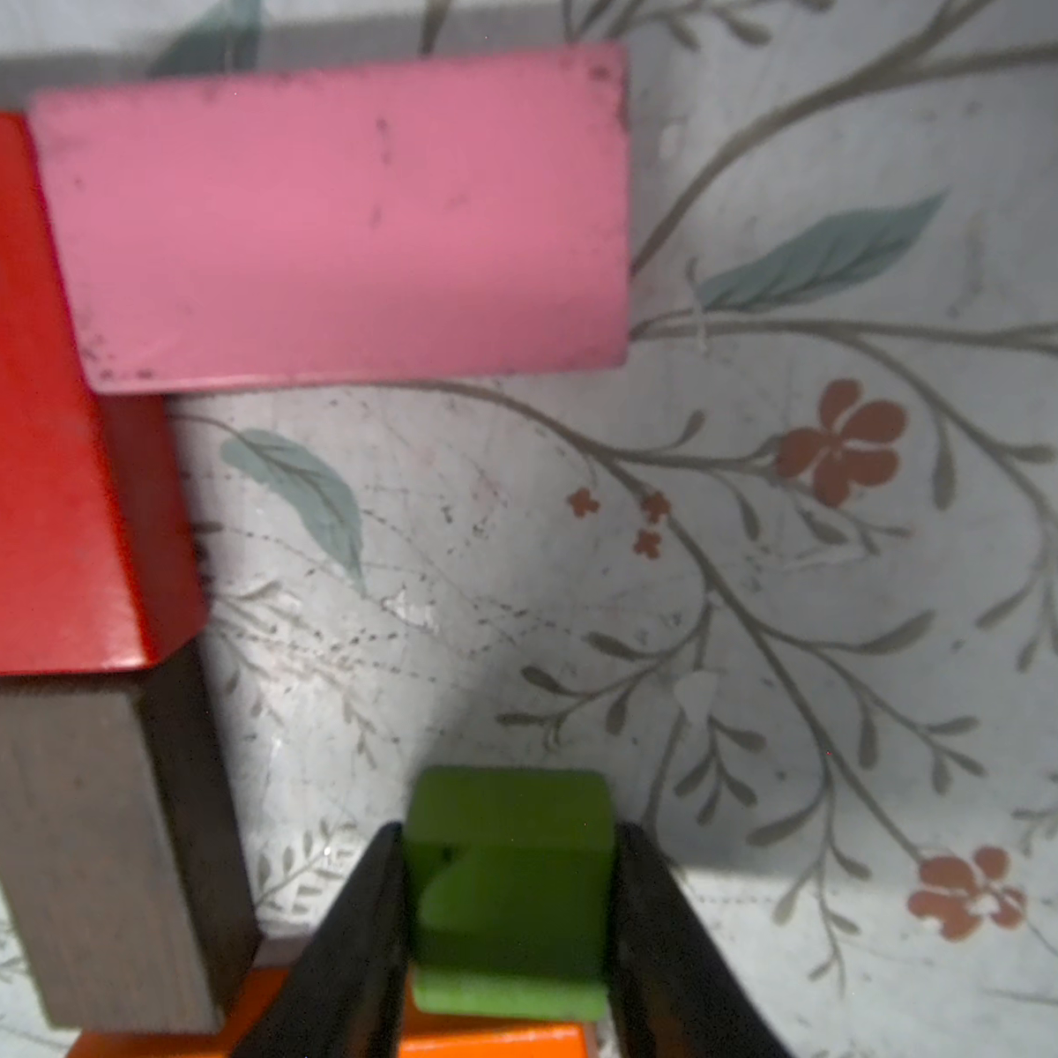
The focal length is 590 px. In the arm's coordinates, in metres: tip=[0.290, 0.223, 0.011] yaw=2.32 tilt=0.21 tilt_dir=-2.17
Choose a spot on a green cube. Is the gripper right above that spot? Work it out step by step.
Green cube: at (510, 885)
Where the gripper would land: (521, 857)
Offset right in the picture ≈ -0.001 m
Offset up in the picture ≈ 0.006 m, after correcting for the viewing angle (in raw pixels, the point is below the landing spot)
Picture right, in the arm's axes = (cos(yaw), sin(yaw)) = (cos(2.32), sin(2.32)) = (-0.681, 0.732)
Picture up, in the arm's axes = (-sin(yaw), cos(yaw)) = (-0.732, -0.681)
Move = offset right × picture right + offset up × picture up = -0.001 × (-0.681, 0.732) + 0.006 × (-0.732, -0.681) = (-0.004, -0.005) m
Goal = tip + move = (0.290, 0.223) + (-0.004, -0.005) = (0.286, 0.218) m
Distance to move = √((-0.004)² + (-0.005)²) = 0.006 m
Lined up (within 0.02 m)? 0.006 < 0.02, so yes
